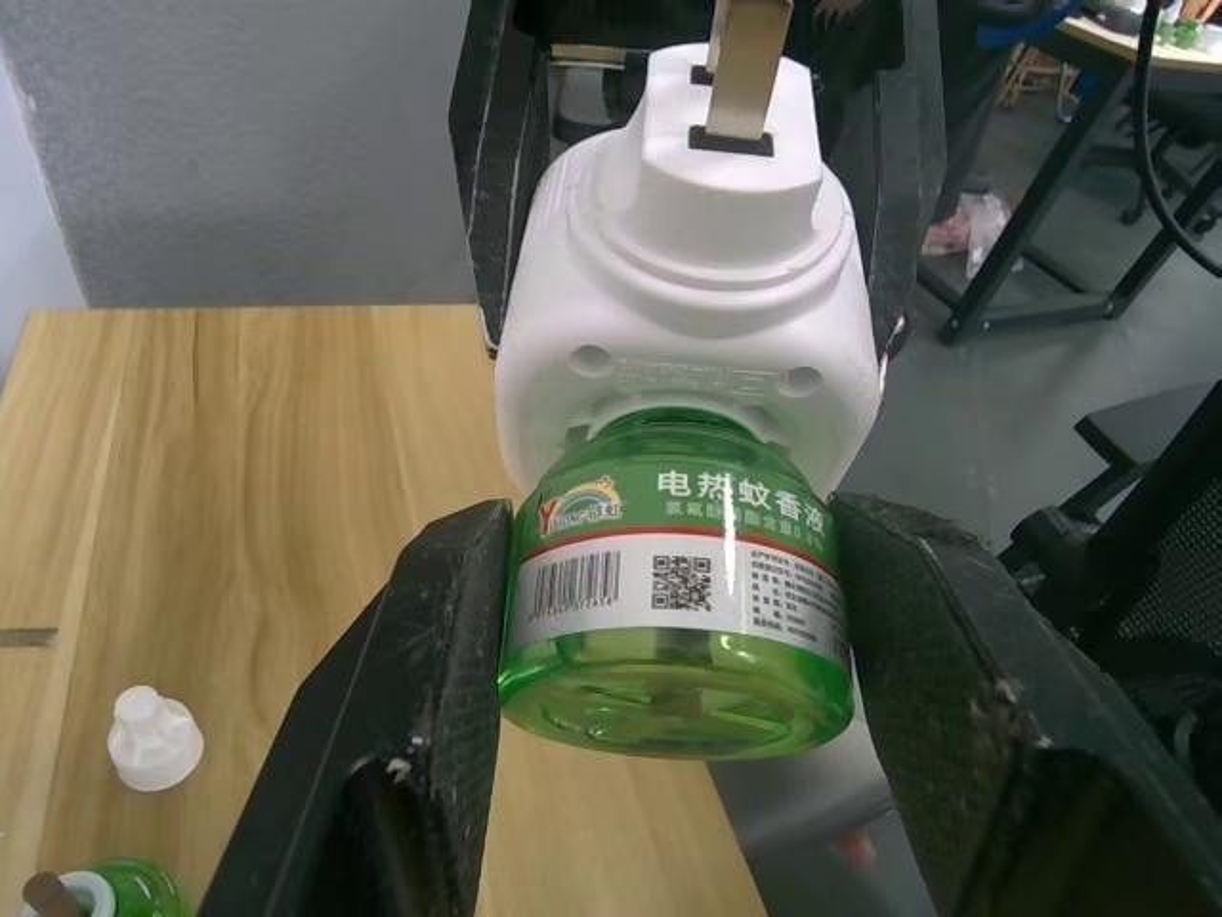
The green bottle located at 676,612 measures 1.4 in across.
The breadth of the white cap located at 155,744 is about 1.2 in.
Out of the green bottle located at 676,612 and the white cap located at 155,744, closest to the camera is the green bottle.
